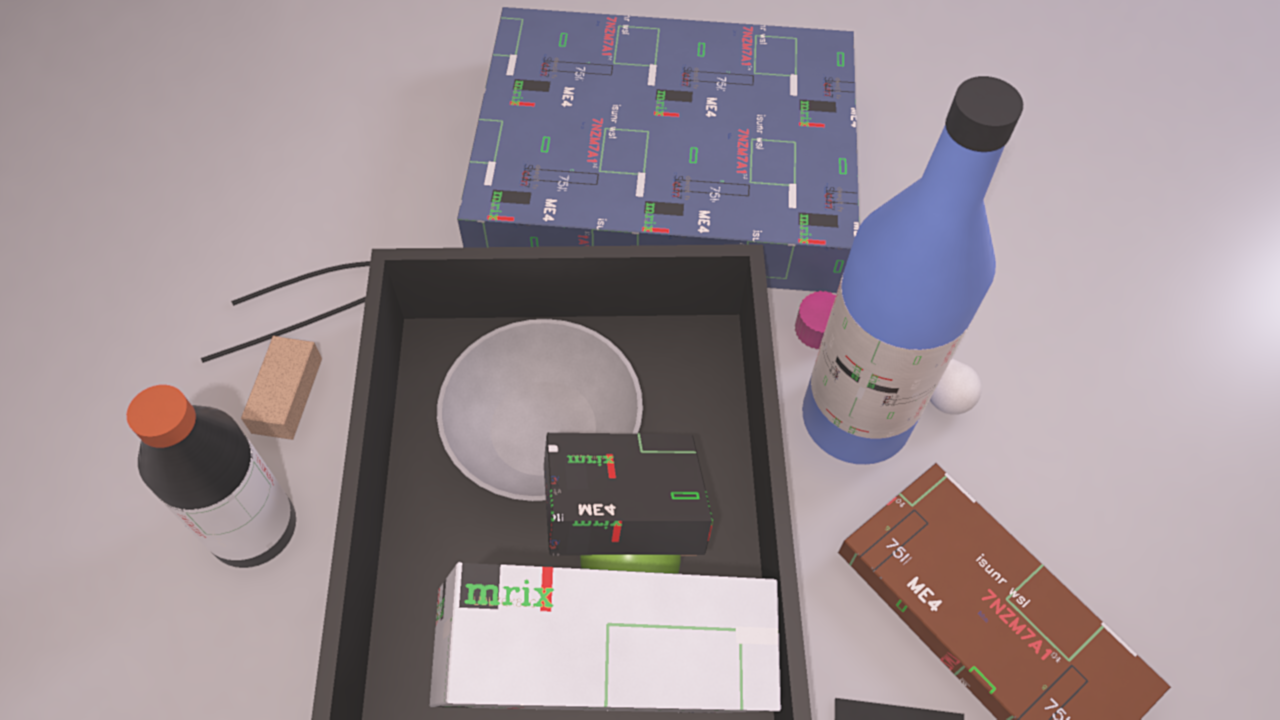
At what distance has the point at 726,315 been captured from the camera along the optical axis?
75.9cm

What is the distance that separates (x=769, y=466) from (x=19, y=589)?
470 mm

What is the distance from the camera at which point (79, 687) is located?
0.623 m

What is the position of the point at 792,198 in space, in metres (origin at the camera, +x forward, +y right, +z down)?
(0.746, 0.108, -0.115)

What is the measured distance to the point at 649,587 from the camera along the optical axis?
1.680 feet

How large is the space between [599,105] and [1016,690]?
49.0 cm

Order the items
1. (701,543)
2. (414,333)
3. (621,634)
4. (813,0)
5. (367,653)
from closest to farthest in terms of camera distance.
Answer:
(621,634) → (701,543) → (367,653) → (414,333) → (813,0)

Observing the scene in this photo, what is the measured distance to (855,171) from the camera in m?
0.759

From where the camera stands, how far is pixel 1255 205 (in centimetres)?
82.2

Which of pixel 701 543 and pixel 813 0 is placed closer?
pixel 701 543

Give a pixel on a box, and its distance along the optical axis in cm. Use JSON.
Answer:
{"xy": [996, 610], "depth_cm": 63.1}

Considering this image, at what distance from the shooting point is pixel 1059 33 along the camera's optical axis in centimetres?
91.6

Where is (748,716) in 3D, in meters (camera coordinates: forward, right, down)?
(0.618, 0.064, 0.210)

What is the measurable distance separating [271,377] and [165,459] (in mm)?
159

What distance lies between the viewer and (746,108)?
78.9 centimetres

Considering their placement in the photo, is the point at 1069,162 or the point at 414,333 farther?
the point at 1069,162

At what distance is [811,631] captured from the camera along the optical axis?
25.46 inches

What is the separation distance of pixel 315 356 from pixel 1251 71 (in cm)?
80.4
